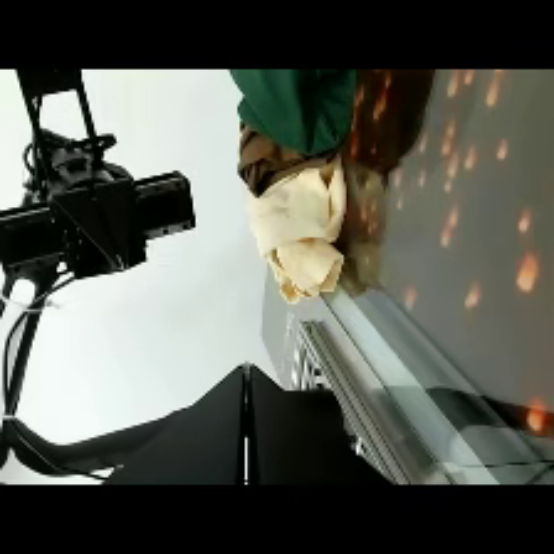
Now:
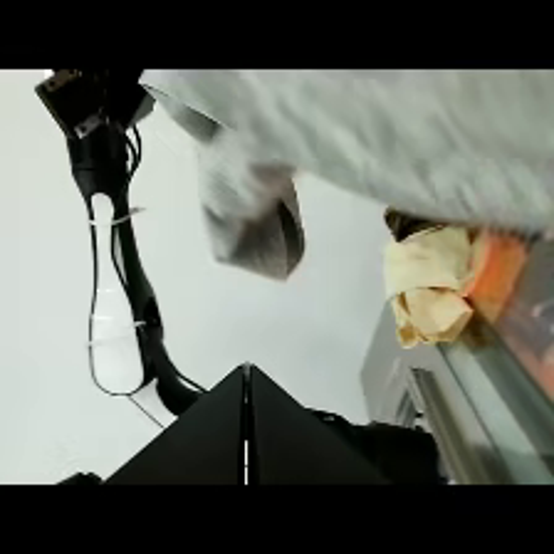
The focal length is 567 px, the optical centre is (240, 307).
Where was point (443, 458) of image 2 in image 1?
[349, 414]
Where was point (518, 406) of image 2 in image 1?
[403, 348]
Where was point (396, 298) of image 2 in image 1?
[270, 255]
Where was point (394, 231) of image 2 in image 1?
[251, 186]
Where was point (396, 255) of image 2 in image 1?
[260, 211]
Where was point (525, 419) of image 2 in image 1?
[412, 359]
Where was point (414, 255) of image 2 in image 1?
[276, 208]
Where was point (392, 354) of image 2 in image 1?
[283, 311]
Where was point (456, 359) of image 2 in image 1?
[340, 307]
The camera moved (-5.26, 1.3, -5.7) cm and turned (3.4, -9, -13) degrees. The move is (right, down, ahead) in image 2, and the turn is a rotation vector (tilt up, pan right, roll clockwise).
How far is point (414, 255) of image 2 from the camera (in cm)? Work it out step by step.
Match in image 1: (276, 208)
Lens distortion: small
Corrected for the turn = (276, 208) rotated by (-3.4, 9, 13) degrees = (384, 261)
Shift in x = 384 - 414 = -30 px
Pixels from centre = 384 - 240 = 144 px
Depth = (focal length * move right - pixels from centre * move ahead) / shift = (567 * (-5.26) - 144 * (-5.7)) / (-30) = (-2982.42 - (-820.8)) / (-30) = -2161.62 / (-30) = 72.1 cm
